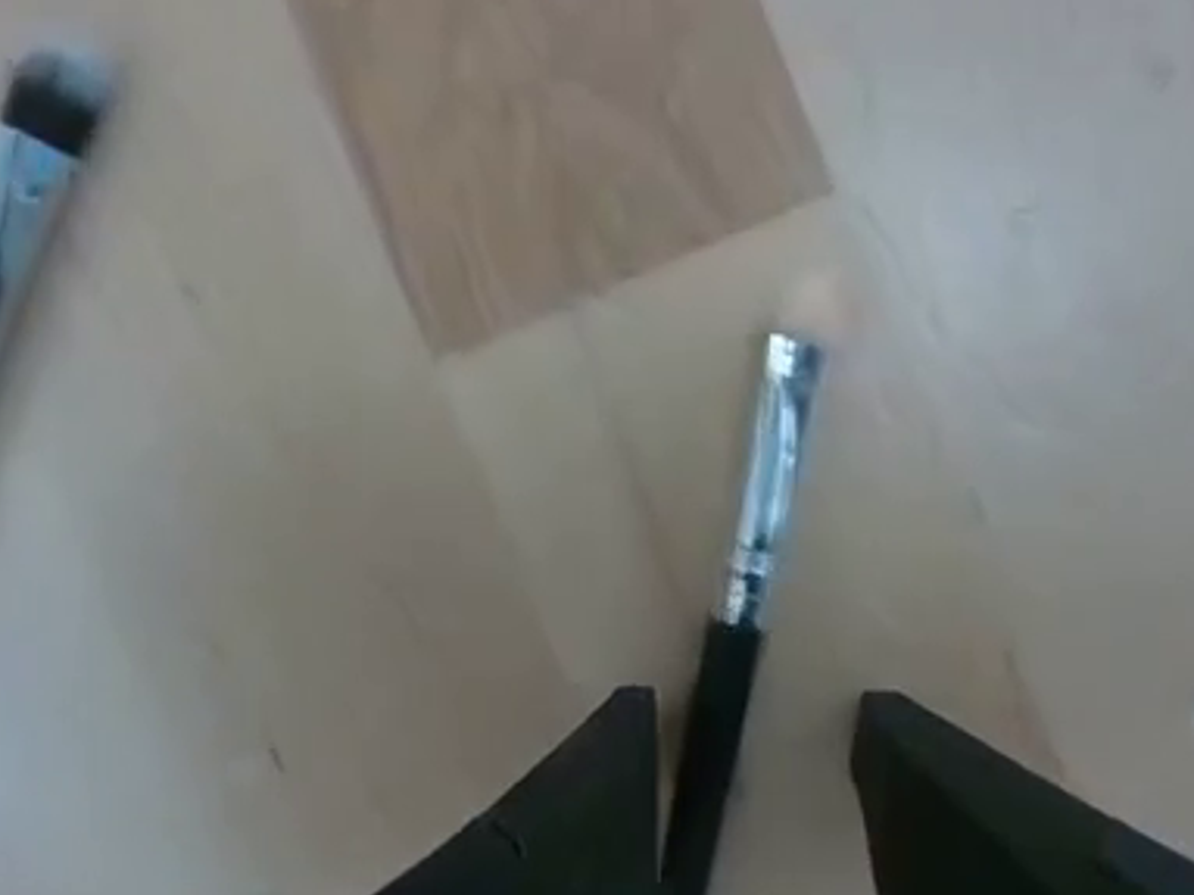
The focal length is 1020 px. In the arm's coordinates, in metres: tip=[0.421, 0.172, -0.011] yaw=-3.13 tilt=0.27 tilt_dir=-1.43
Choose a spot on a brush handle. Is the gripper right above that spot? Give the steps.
Brush handle: pixel (740, 578)
Where the gripper would land: (763, 726)
Error right in the picture ≈ -0.003 m
Error up in the picture ≈ 0.016 m
Picture right, in the arm's axes = (cos(yaw), sin(yaw)) = (cos(-3.13), sin(-3.13)) = (-1.000, -0.012)
Picture up, in the arm's axes = (-sin(yaw), cos(yaw)) = (0.012, -1.000)
Move = error right · picture right + error up · picture up = -0.003 · (-1.000, -0.012) + 0.016 · (0.012, -1.000) = (0.003, -0.016) m
New position = tip + move = (0.421, 0.172) + (0.003, -0.016) = (0.424, 0.156) m
Length of the move = √(0.003² + (-0.016)²) = 0.016 m
Lined up (within 0.02 m)? 0.016 < 0.02, so yes
